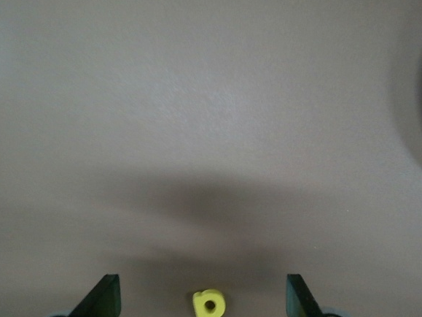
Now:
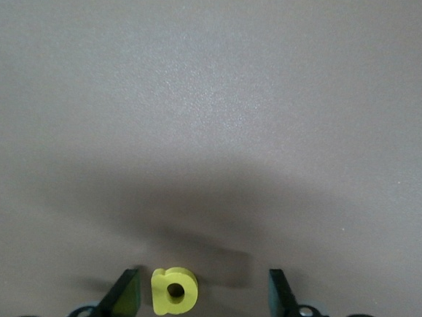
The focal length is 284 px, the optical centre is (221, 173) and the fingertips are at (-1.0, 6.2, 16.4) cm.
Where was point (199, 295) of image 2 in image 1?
[227, 304]
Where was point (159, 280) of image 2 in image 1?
[198, 299]
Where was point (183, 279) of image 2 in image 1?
[214, 296]
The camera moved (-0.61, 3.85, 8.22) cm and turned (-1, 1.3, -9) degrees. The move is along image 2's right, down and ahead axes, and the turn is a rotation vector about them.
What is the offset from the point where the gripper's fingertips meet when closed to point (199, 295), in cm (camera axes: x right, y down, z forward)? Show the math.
Same point in image 1: (227, 304)
Lens distortion: small
Corrected for the turn = (227, 304) rotated by (1, -1.3, 9) degrees = (201, 297)
Shift in x = 201 - 199 = 2 px, too small to triangulate
Estimated depth ≈ 16.6 cm
Right of the camera = (x - centre x) * depth / focal length = (199 - 221) * 16.6 / 284 = -1.3 cm
Down from the camera = (y - centre y) * depth / focal length = (295 - 173) * 16.6 / 284 = 7.1 cm
Offset = (right, down, depth) - fingertips = (-1.3, 7.1, 16.6) - (-1.0, 6.2, 16.4) = (-0.3, 0.9, 0.2) cm
Is that point where the fingertips would close? yes
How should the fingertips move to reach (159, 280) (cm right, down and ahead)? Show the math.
Same point in image 1: (198, 299)
Lens distortion: small, but the shift is too small to rely on once the turn is undone
Estimated depth ≈ 15.8 cm
Right of the camera = (x - centre x) * depth / focal length = (159 - 221) * 15.8 / 284 = -3.4 cm
Down from the camera = (y - centre y) * depth / focal length = (280 - 173) * 15.8 / 284 = 6.0 cm
Offset = (right, down, depth) - fingertips = (-3.4, 6.0, 15.8) - (-1.0, 6.2, 16.4) = (-2.4, -0.2, -0.6) cm
Is that point where the fingertips would close? maybe
